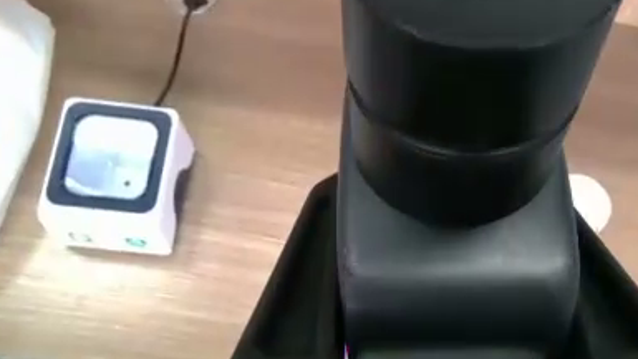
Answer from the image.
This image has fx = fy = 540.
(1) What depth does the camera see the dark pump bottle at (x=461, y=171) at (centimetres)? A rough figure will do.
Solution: 7 cm
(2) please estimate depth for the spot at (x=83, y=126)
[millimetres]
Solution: 478 mm
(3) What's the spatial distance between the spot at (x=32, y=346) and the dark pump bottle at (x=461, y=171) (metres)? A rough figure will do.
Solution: 0.48 m
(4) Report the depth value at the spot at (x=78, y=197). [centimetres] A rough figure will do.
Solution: 46 cm
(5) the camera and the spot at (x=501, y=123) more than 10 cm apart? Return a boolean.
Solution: false
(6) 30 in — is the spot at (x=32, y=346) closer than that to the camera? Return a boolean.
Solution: true
